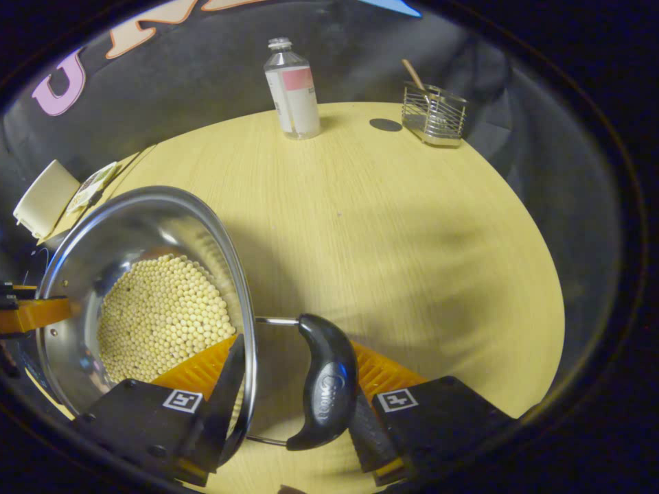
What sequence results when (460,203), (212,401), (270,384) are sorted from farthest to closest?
(460,203)
(270,384)
(212,401)

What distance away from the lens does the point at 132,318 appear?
0.470 ft

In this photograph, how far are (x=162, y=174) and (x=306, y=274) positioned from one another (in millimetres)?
330

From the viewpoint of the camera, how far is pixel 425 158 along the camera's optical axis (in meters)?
0.260

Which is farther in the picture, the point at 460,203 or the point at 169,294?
the point at 460,203

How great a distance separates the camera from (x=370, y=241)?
0.638ft

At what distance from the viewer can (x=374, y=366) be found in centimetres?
9.9

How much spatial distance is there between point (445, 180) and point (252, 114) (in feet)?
1.338

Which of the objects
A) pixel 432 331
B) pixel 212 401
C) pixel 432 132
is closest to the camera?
pixel 212 401

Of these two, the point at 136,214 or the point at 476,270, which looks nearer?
the point at 136,214

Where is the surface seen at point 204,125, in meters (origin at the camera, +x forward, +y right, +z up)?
(0.370, -0.267, 0.322)

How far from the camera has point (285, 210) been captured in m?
0.217

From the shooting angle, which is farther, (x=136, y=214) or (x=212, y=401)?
(x=136, y=214)

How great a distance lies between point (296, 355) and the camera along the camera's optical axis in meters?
0.143

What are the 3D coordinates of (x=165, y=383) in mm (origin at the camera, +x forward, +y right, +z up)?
(57, -68, -69)

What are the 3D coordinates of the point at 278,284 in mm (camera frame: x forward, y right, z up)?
(175, -41, -35)

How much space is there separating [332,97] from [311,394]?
1.707 feet

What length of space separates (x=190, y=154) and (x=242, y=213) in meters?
0.231

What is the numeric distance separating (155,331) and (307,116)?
34.7cm

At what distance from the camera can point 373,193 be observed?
0.739ft

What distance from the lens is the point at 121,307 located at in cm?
14.7

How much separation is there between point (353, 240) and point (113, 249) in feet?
0.822

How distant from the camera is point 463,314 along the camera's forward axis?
0.509ft
